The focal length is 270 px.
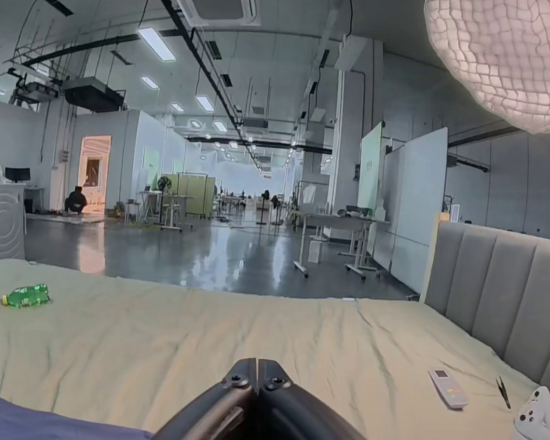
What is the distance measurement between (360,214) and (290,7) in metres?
4.526

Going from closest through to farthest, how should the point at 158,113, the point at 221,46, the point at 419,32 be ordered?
1. the point at 419,32
2. the point at 221,46
3. the point at 158,113

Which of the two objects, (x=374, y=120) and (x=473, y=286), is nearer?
(x=473, y=286)

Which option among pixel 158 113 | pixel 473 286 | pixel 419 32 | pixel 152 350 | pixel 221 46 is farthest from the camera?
pixel 158 113

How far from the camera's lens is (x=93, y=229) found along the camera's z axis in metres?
4.645

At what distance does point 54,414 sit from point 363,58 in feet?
23.889

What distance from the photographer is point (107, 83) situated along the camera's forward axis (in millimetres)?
5884

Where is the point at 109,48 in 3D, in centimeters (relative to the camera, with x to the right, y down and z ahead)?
(-410.0, -452.3, 531.2)

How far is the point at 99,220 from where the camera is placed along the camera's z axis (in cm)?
544.7

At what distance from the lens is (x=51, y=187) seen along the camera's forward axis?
559.2cm

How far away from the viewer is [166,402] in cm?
36.7

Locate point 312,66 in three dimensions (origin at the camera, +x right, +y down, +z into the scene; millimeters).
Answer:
(979, -3914, 6289)

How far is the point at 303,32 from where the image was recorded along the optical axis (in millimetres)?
5498

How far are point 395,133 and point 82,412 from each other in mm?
8054

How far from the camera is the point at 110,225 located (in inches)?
203.10

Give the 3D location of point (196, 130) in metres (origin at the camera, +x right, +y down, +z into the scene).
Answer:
(-2.285, -2.703, 7.670)

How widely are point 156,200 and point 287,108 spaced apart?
4720 mm

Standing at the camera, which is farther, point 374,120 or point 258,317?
point 374,120

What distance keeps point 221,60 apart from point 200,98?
3.968 feet

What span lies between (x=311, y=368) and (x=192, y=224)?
19.827ft

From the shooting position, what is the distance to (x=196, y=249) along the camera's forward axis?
4023 millimetres

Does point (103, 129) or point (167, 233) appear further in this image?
point (103, 129)

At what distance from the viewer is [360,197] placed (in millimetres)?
4426
